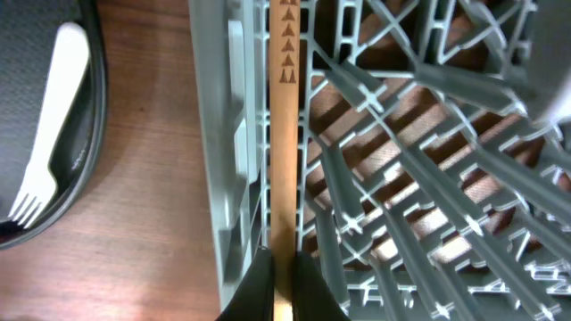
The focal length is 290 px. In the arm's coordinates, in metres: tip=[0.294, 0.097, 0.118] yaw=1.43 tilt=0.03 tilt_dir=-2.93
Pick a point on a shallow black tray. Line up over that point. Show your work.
Shallow black tray: at (32, 18)
Spot straight below the gripper: (282, 266)
Offset right in the picture ≈ -0.156 m
Offset up in the picture ≈ 0.080 m
Picture right, in the arm's axes = (cos(yaw), sin(yaw)) = (cos(1.43), sin(1.43)) = (0.140, 0.990)
Picture up, in the arm's axes = (-sin(yaw), cos(yaw)) = (-0.990, 0.140)
Move = offset right × picture right + offset up × picture up = -0.156 × (0.140, 0.990) + 0.080 × (-0.990, 0.140) = (-0.101, -0.143) m
Goal = tip + move = (0.294, 0.097) + (-0.101, -0.143) = (0.193, -0.046) m
Length of the move = √((-0.101)² + (-0.143)²) = 0.175 m
Lined up to begin with (within 0.02 m)? 0.175 ≥ 0.02, so no
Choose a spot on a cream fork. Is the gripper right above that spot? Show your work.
Cream fork: at (70, 56)
Spot straight below the gripper: (282, 266)
Offset right in the picture ≈ -0.132 m
Offset up in the picture ≈ 0.058 m
Picture right, in the arm's axes = (cos(yaw), sin(yaw)) = (cos(1.43), sin(1.43)) = (0.140, 0.990)
Picture up, in the arm's axes = (-sin(yaw), cos(yaw)) = (-0.990, 0.140)
Move = offset right × picture right + offset up × picture up = -0.132 × (0.140, 0.990) + 0.058 × (-0.990, 0.140) = (-0.076, -0.123) m
Goal = tip + move = (0.294, 0.097) + (-0.076, -0.123) = (0.218, -0.026) m
Length of the move = √((-0.076)² + (-0.123)²) = 0.145 m
Lined up (within 0.02 m)? 0.145 ≥ 0.02, so no
